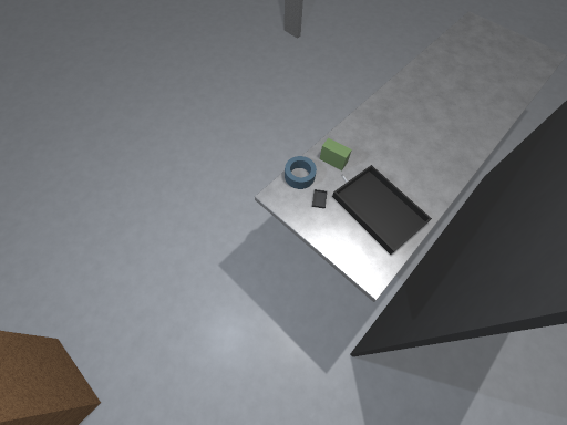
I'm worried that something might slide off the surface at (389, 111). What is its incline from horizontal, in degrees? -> 0
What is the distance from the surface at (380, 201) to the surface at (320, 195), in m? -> 0.214
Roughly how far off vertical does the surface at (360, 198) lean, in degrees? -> 90
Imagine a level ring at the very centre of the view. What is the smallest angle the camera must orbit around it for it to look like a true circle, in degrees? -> 28
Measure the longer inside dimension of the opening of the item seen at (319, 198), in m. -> 0.062
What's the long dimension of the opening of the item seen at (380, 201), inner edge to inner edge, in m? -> 0.270
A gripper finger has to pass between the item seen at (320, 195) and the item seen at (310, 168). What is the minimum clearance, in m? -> 0.024
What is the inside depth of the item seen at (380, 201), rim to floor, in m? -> 0.029
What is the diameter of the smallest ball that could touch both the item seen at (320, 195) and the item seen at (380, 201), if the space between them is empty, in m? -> 0.020
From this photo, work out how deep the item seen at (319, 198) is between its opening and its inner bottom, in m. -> 0.010
